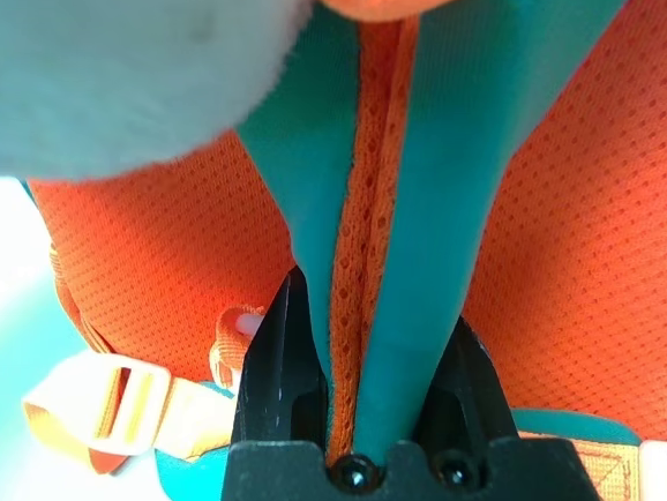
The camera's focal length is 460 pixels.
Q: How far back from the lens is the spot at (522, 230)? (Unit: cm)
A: 10.4 cm
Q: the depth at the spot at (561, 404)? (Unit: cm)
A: 12.6 cm
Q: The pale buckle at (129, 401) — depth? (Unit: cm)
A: 15.5 cm
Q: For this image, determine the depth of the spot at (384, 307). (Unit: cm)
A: 7.8 cm
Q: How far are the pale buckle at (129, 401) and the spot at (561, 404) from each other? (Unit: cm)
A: 13.7 cm
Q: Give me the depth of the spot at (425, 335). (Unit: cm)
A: 8.0 cm
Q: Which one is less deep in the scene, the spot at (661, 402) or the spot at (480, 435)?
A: the spot at (480, 435)
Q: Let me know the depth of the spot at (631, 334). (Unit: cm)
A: 11.3 cm
